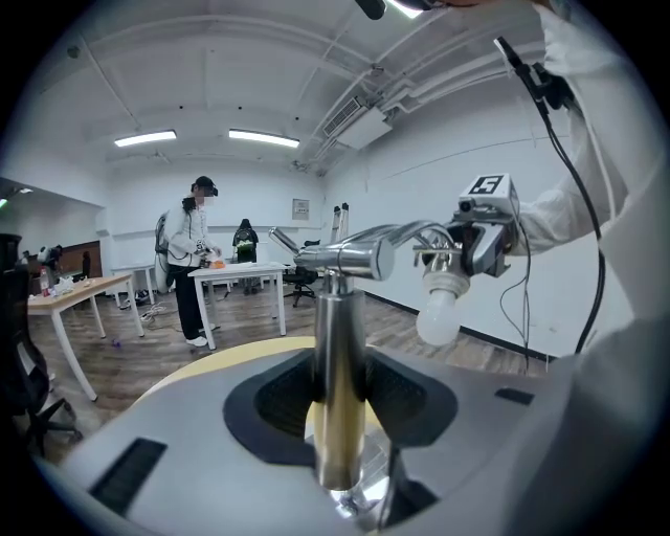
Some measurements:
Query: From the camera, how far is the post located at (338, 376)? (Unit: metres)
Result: 0.07m
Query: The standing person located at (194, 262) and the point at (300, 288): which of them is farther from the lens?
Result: the point at (300, 288)
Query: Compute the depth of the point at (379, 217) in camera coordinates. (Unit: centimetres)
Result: 269cm
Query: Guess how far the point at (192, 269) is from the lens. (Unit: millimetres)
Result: 1201mm
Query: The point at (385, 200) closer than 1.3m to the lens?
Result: no
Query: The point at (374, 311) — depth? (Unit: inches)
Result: 92in
